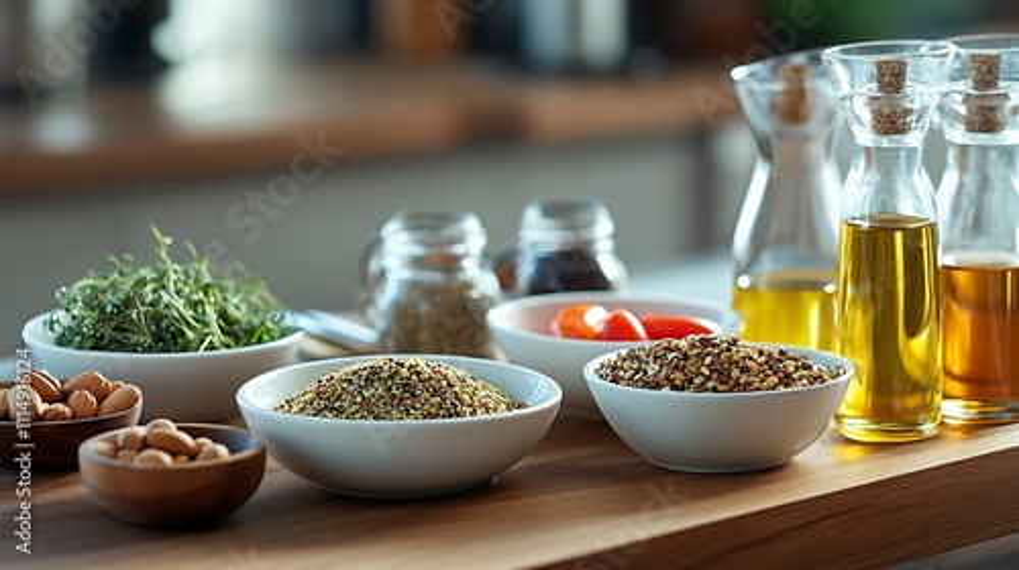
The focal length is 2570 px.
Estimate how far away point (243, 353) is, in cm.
125.9
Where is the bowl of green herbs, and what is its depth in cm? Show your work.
Pixel: (168, 332)
Edge pixels: (25, 324), (300, 338)
Size in the image = sqrt((300 - 25)**2 + (338 - 324)**2) = 275 px
True size ~ 13.7 cm
Distance = focal length * true size / size in the image = 2570 * 13.7 / 275 = 128.0 cm
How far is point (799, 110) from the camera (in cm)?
133.4
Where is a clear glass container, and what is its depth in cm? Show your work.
Pixel: (887, 241)
Edge pixels: (887, 41), (891, 440)
Size in the image = sqrt((891 - 887)**2 + (440 - 41)**2) = 399 px
True size ~ 19.0 cm
Distance = focal length * true size / size in the image = 2570 * 19.0 / 399 = 122.4 cm
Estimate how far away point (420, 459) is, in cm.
112.4
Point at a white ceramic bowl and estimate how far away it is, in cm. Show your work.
Pixel: (400, 440)
Edge pixels: (257, 432), (547, 428)
Size in the image = sqrt((547 - 257)**2 + (432 - 428)**2) = 290 px
True size ~ 12.8 cm
Distance = focal length * true size / size in the image = 2570 * 12.8 / 290 = 113.4 cm
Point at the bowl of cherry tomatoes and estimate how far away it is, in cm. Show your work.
Pixel: (596, 332)
Edge pixels: (496, 343), (738, 314)
Size in the image = sqrt((738 - 496)**2 + (343 - 314)**2) = 244 px
True size ~ 12.5 cm
Distance = focal length * true size / size in the image = 2570 * 12.5 / 244 = 131.7 cm
